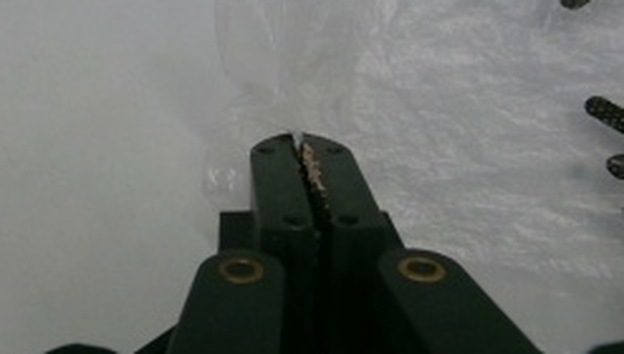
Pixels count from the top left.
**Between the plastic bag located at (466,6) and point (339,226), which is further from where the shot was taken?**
the plastic bag located at (466,6)

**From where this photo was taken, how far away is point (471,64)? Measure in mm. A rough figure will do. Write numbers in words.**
one hundred thirty-two millimetres

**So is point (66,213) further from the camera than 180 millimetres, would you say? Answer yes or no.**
no

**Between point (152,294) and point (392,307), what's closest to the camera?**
point (392,307)

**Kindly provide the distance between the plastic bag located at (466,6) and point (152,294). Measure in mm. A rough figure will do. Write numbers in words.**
one hundred three millimetres

